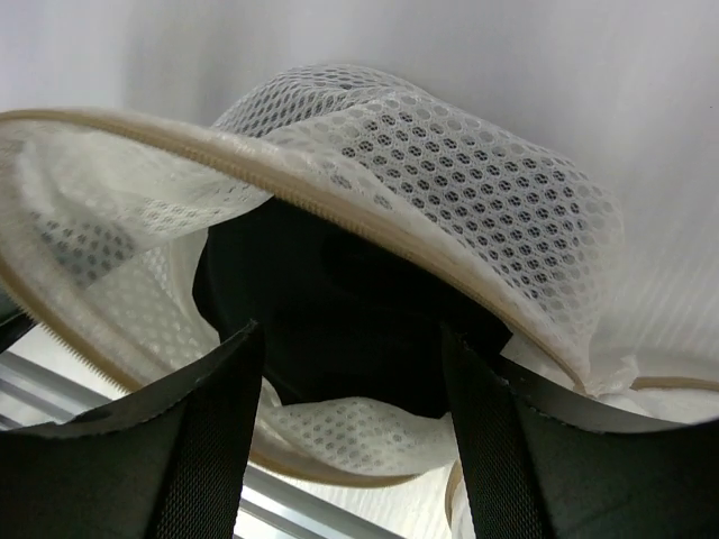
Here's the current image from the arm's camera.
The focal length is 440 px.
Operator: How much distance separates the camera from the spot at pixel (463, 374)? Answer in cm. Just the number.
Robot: 12.2
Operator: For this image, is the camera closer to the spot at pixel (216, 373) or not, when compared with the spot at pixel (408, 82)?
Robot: Yep
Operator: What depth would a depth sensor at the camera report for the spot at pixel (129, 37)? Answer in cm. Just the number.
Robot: 21.7
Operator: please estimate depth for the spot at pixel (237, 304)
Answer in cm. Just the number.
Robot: 16.3
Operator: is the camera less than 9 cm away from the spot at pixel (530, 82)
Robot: Nope
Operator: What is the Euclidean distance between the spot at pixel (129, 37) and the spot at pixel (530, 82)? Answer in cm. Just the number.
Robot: 19.2
